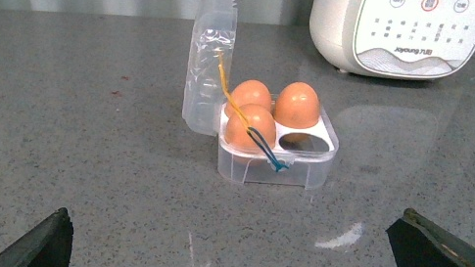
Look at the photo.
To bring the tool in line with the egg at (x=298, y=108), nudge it right.
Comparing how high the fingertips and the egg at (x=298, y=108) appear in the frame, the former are lower.
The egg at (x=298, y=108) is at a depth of 345 mm.
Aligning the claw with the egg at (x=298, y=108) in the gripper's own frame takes 81 mm right and 78 mm down.
